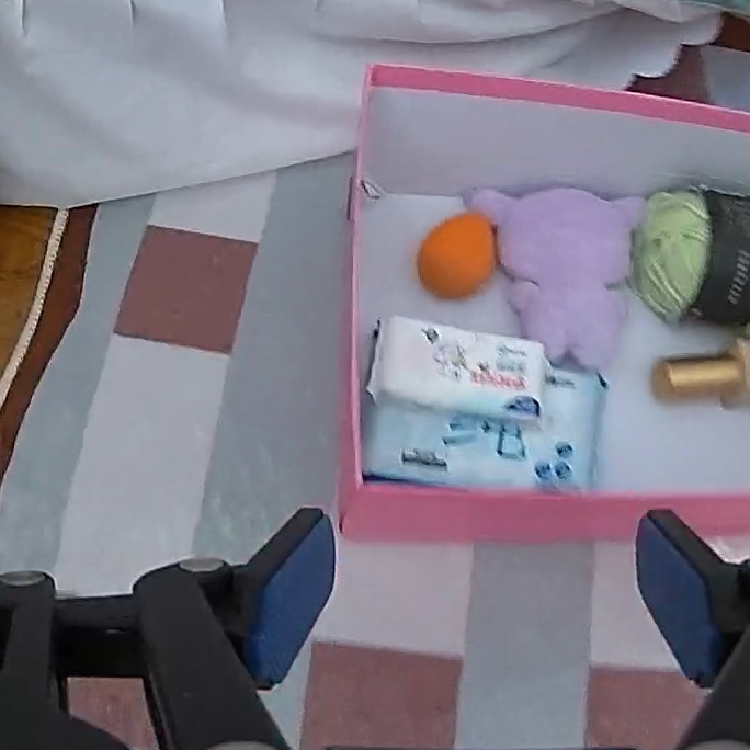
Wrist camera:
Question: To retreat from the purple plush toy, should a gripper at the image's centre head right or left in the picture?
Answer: left

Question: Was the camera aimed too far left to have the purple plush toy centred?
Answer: yes

